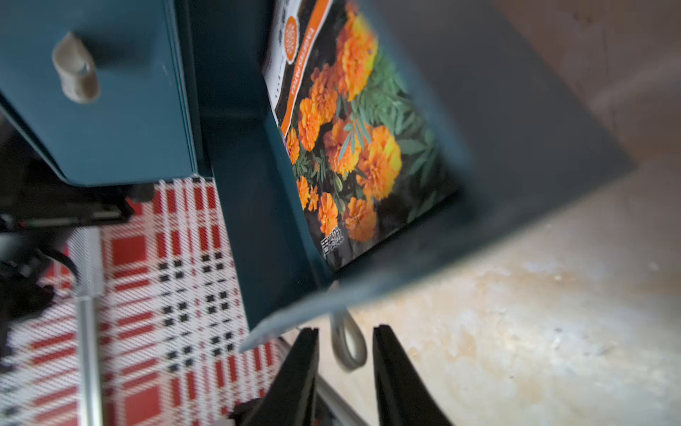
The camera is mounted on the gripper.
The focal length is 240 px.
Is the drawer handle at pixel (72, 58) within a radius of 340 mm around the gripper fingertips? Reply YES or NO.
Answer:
YES
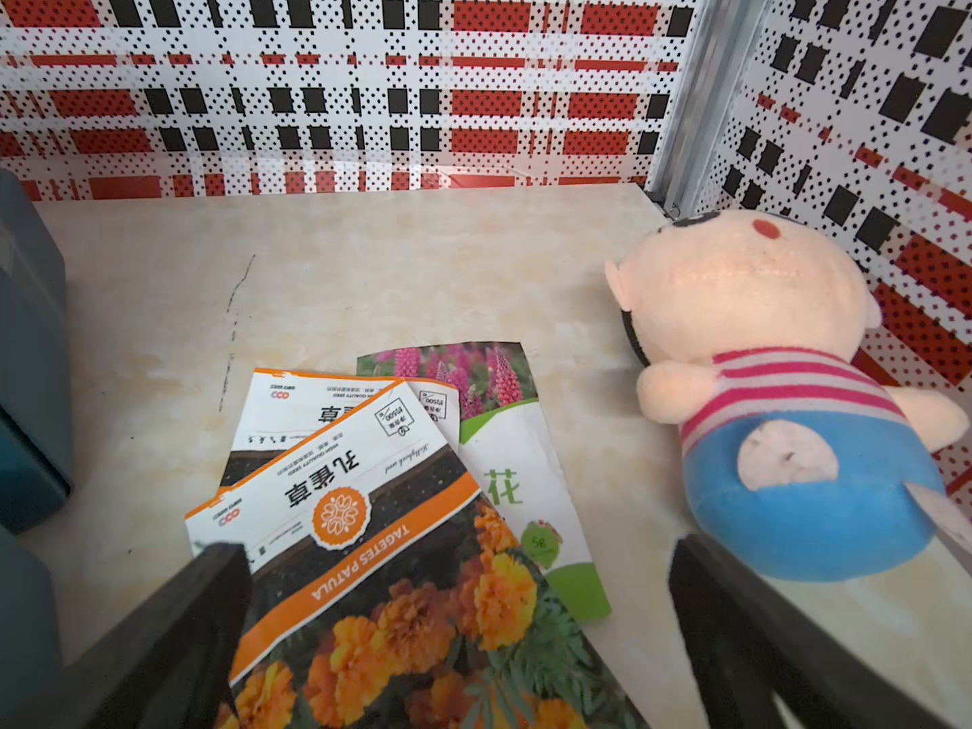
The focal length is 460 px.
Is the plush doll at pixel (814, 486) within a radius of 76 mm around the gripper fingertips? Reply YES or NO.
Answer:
NO
